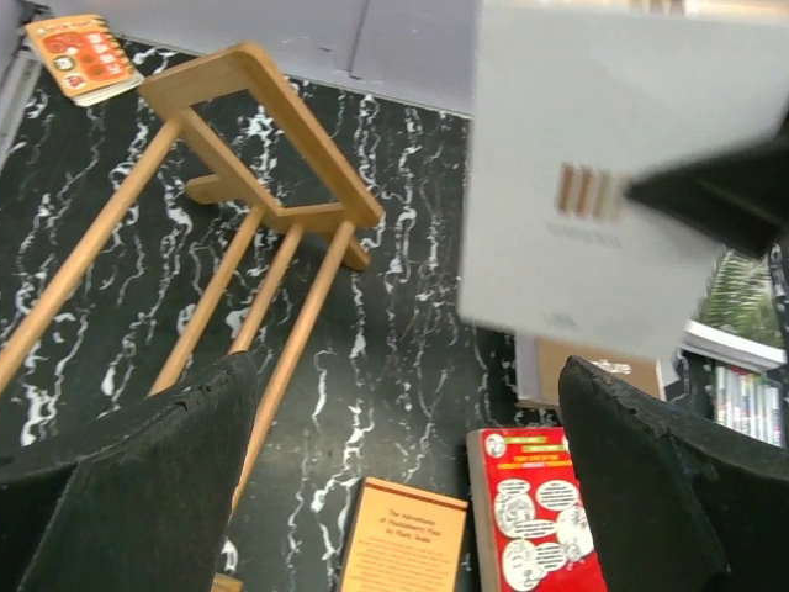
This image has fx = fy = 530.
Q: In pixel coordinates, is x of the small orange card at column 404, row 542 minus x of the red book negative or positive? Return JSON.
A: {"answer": "negative"}
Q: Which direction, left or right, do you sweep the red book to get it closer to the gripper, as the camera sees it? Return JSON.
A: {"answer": "left"}
